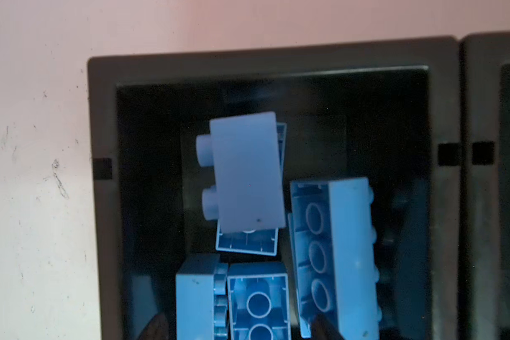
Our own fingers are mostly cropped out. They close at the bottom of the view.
Check the distance from my fingertips to the long blue brick. Round it. Reply in plain English. Answer: Distance is 5 centimeters.
